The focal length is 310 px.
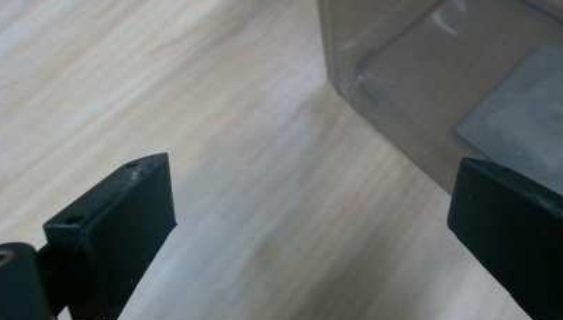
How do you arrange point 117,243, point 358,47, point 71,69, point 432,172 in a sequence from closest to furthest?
point 117,243
point 432,172
point 358,47
point 71,69

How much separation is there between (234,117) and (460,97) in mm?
114

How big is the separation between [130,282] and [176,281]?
6.5cm

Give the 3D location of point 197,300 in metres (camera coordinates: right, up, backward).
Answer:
(-0.036, -0.060, -0.130)

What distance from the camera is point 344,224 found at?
134mm

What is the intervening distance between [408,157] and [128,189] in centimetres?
11.8

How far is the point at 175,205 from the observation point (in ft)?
0.483

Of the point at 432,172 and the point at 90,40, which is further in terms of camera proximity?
the point at 90,40

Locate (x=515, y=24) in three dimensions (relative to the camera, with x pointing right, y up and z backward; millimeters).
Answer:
(126, 73, -162)

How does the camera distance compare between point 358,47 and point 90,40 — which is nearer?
point 358,47

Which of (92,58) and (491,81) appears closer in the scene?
(491,81)

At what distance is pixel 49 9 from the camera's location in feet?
0.700

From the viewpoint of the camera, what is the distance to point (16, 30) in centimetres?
20.9

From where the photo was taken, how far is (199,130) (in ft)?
0.528

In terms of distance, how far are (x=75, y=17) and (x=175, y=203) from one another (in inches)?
6.28

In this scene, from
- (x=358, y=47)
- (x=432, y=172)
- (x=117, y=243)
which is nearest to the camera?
(x=117, y=243)

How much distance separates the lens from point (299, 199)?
141mm

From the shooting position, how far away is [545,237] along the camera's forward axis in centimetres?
6.5

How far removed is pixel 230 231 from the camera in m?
0.139

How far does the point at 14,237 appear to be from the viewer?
0.498ft

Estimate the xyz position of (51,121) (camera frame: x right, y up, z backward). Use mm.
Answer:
(-133, 22, -176)

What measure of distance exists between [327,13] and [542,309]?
0.550 ft

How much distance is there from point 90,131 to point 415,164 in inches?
6.75
